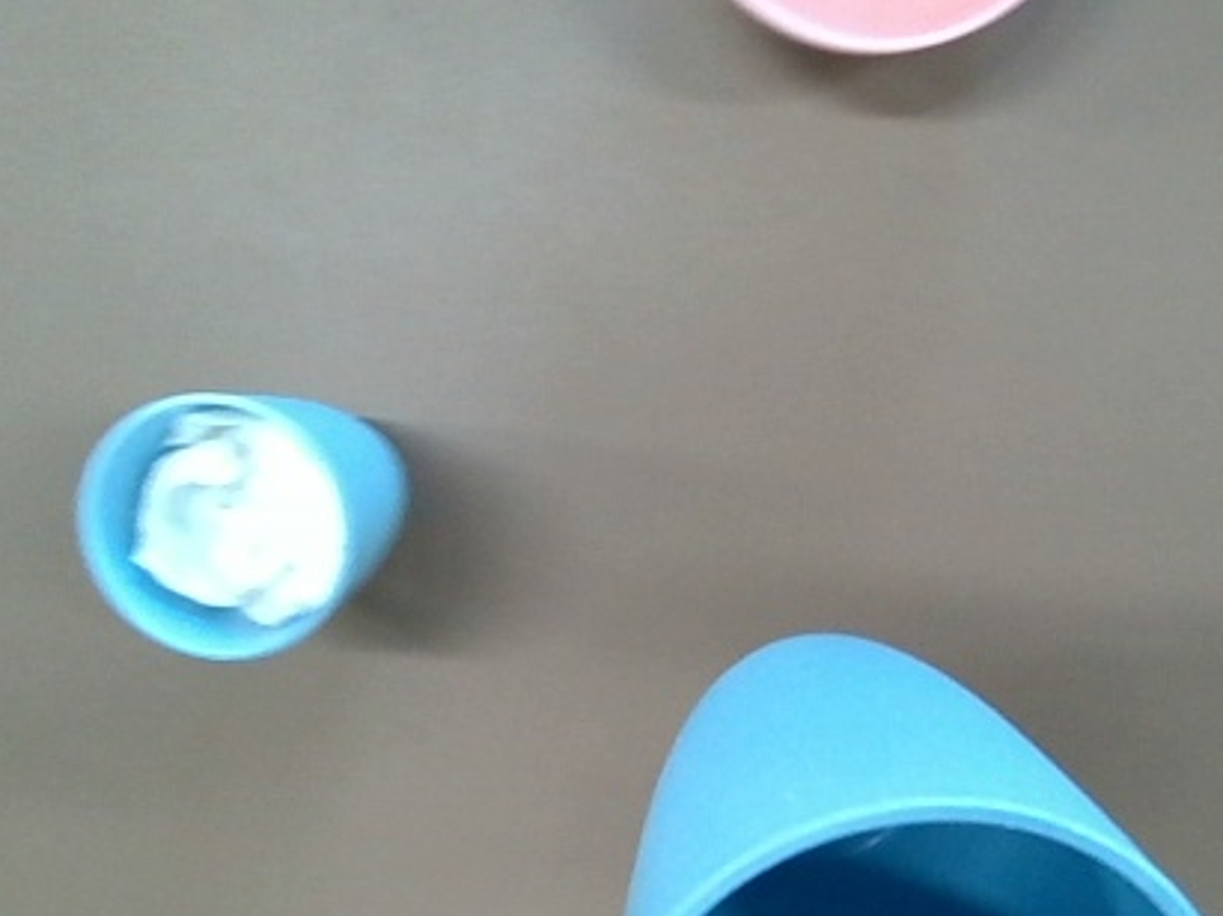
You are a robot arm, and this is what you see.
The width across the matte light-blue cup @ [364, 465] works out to 10.3 centimetres.
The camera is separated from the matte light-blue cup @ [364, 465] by 37.5 centimetres.
